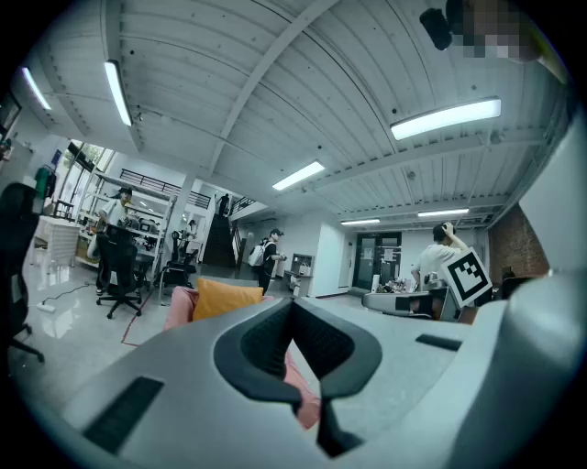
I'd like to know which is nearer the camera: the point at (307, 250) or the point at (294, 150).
The point at (294, 150).
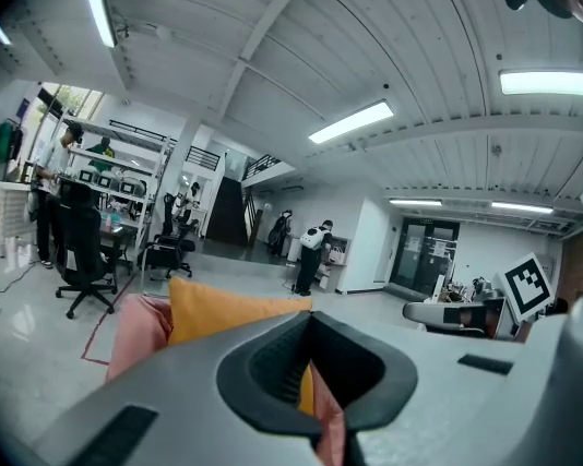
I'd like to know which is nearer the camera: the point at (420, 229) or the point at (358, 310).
The point at (358, 310).
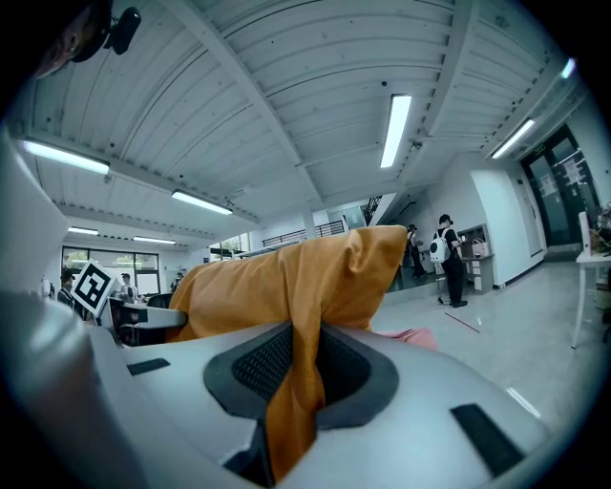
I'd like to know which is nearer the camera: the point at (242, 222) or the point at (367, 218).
The point at (242, 222).
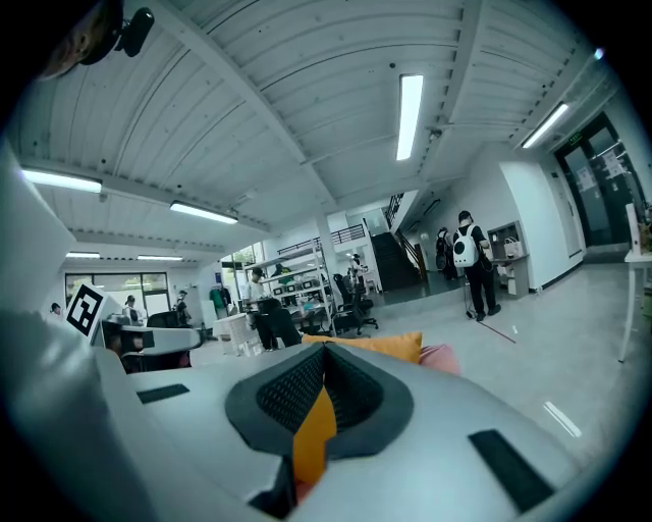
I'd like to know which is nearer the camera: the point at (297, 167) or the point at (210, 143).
The point at (210, 143).
